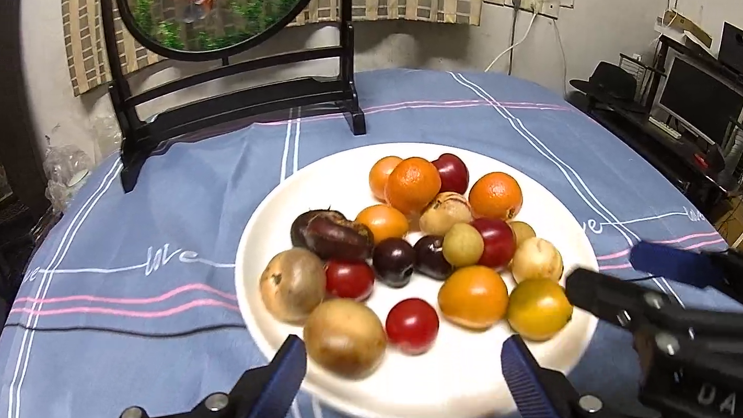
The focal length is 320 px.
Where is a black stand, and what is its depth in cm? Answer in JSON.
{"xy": [337, 93], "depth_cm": 41.3}
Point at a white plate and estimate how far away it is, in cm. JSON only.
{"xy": [453, 385], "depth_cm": 17.1}
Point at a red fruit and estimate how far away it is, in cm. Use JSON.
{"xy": [412, 324], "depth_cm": 17.1}
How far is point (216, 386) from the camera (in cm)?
16.0
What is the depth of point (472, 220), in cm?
22.6
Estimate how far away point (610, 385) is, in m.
0.170
